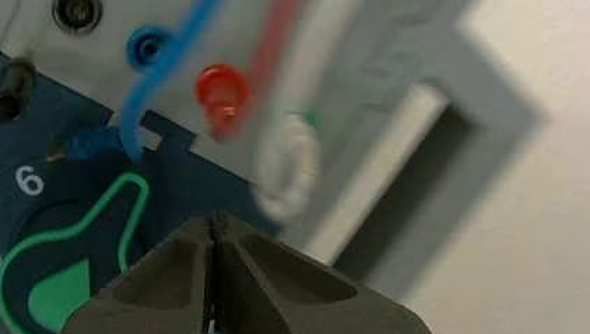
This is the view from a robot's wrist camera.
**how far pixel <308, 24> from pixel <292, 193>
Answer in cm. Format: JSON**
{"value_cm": 5}

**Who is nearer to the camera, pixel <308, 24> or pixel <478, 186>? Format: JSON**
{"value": "pixel <308, 24>"}

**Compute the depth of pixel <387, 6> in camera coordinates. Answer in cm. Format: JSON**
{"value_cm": 17}

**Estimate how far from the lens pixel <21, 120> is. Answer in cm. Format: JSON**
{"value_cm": 16}

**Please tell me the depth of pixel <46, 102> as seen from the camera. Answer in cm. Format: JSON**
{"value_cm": 16}

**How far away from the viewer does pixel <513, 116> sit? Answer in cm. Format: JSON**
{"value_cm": 18}

